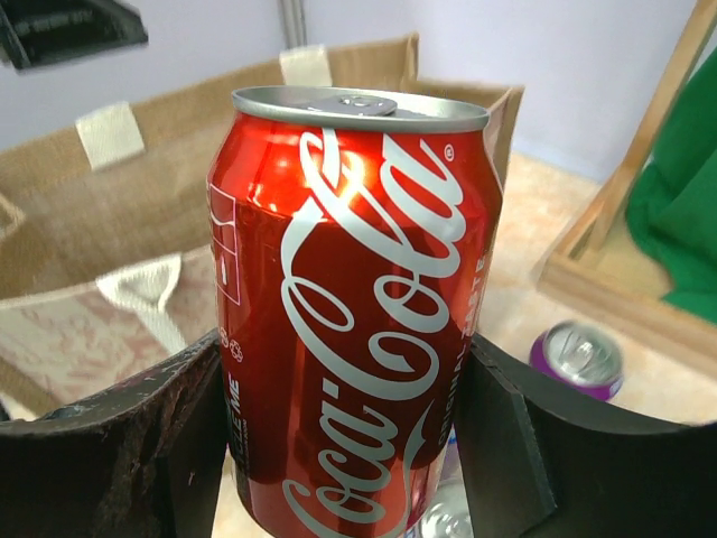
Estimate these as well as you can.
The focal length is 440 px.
Report the depth value at the purple can @ (577, 359).
A. 15.5 centimetres
B. 31.1 centimetres
C. 3.8 centimetres
D. 7.7 centimetres
=> B
Depth reading at the point at (117, 258)?
A. 33.9 centimetres
B. 86.8 centimetres
C. 54.3 centimetres
=> A
Based on this photo, what's the distance between the point at (500, 396) and the purple can @ (577, 359)?
A. 8.4 centimetres
B. 24.8 centimetres
C. 14.4 centimetres
D. 42.6 centimetres
=> B
Give me the range from the camera to the red cola can @ (359, 314).
A. 2.2 centimetres
B. 4.2 centimetres
C. 1.2 centimetres
D. 8.1 centimetres
=> D
